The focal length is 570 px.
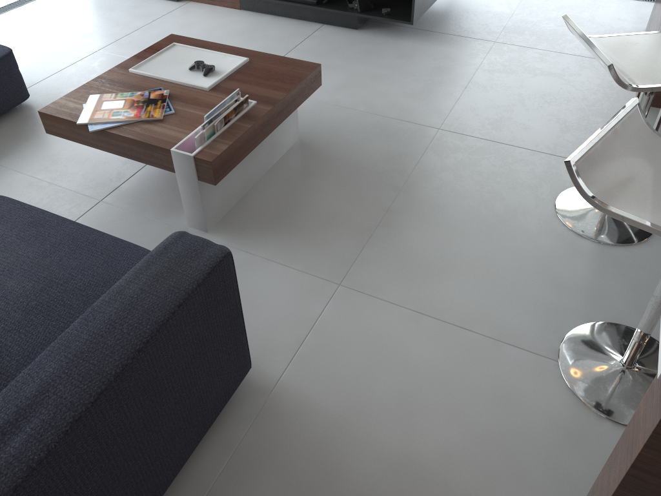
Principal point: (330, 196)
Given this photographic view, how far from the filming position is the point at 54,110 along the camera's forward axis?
2.16 metres

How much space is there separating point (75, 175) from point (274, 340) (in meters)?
1.25

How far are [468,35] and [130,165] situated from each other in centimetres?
217

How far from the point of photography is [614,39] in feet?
6.15

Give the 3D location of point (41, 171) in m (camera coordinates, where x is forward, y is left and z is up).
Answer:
(2.44, 1.24, 0.11)

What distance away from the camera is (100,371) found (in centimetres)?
106

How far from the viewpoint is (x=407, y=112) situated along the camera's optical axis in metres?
2.78

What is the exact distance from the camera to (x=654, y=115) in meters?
2.71

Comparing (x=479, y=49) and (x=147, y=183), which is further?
(x=479, y=49)

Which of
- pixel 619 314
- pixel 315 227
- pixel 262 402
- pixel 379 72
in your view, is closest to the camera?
pixel 262 402

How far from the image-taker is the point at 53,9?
3951 mm

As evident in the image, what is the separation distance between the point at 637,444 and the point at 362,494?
682 millimetres

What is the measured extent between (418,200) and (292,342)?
0.82m

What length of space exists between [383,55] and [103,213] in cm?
182

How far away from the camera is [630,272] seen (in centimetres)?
192

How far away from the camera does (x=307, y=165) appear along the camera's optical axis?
8.00 ft

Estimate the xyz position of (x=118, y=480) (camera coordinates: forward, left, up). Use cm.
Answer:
(115, 43, -57)

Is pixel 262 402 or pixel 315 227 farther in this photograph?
pixel 315 227

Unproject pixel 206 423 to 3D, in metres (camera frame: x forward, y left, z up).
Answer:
(1.44, 0.31, -0.57)

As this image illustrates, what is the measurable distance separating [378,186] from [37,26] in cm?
274

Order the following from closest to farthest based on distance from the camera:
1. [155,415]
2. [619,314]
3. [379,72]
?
[155,415], [619,314], [379,72]

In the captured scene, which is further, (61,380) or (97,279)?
(97,279)

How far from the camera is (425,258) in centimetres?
199
